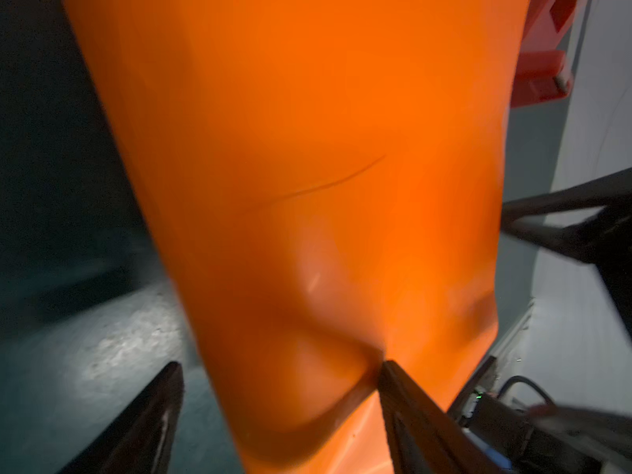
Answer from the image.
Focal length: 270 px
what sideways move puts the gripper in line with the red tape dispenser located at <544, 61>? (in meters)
Right: 0.17 meters

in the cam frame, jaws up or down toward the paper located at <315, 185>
Up

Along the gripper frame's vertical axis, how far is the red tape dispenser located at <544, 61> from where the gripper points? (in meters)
Up: 0.10 meters

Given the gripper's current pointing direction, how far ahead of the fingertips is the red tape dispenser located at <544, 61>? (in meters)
0.14 meters

